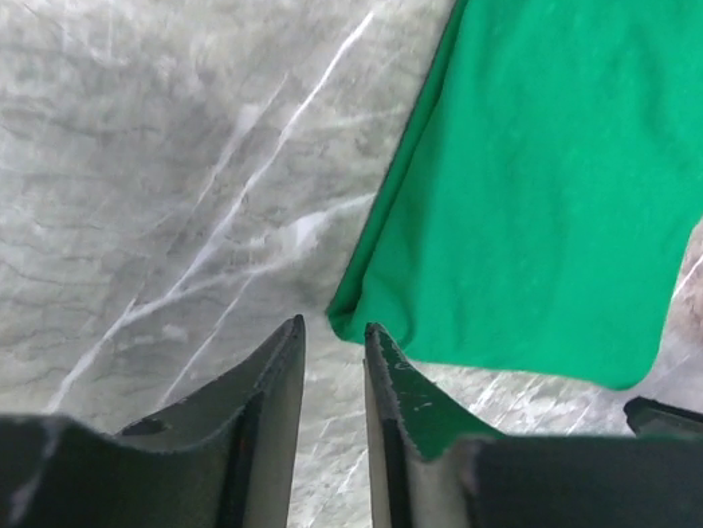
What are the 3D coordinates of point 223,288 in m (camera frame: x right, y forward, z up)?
(-0.043, 0.177, -0.008)

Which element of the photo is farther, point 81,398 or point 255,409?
point 81,398

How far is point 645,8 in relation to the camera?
21.8cm

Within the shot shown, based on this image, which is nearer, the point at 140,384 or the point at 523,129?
the point at 140,384

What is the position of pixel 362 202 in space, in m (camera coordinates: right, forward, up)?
(0.004, 0.195, 0.023)

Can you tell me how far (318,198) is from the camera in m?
0.184

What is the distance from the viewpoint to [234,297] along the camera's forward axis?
0.180 m

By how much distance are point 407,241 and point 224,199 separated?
7.0 centimetres

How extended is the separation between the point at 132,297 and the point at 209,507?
0.113 m

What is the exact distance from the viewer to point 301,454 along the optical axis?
22.2 centimetres

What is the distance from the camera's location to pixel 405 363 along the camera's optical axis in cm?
11.0

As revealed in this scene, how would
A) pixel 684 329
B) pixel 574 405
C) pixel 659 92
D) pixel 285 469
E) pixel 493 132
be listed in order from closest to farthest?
pixel 285 469, pixel 493 132, pixel 659 92, pixel 574 405, pixel 684 329

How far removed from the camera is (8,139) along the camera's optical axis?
0.433 feet

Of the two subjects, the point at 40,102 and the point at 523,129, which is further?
the point at 523,129

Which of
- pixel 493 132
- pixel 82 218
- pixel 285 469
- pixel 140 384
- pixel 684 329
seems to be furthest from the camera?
pixel 684 329

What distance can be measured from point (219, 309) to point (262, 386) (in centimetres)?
8.8

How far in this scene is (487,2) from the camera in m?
0.187

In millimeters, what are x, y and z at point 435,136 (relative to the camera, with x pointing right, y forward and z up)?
(31, 195, 47)

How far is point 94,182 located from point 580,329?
0.222 metres

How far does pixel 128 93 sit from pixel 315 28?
0.060 metres

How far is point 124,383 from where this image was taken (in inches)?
6.68

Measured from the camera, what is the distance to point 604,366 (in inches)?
11.58

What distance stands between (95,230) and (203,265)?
0.034 m
